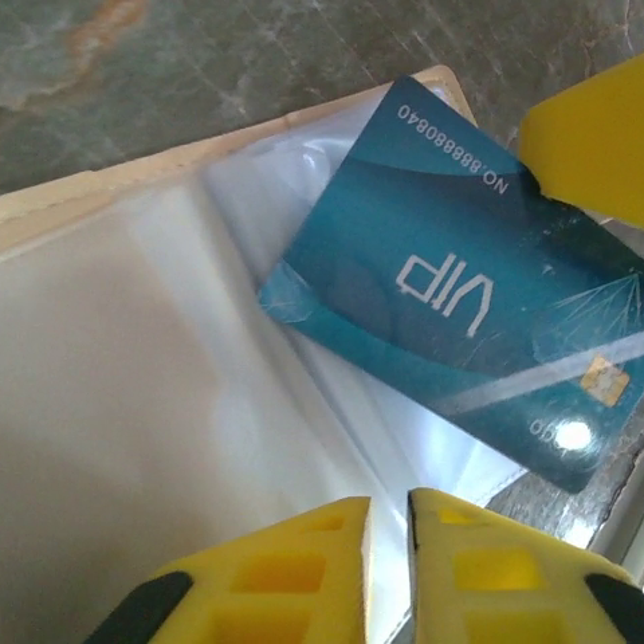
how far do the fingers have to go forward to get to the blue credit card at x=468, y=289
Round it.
roughly 3 cm
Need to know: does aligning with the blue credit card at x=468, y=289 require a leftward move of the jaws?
no
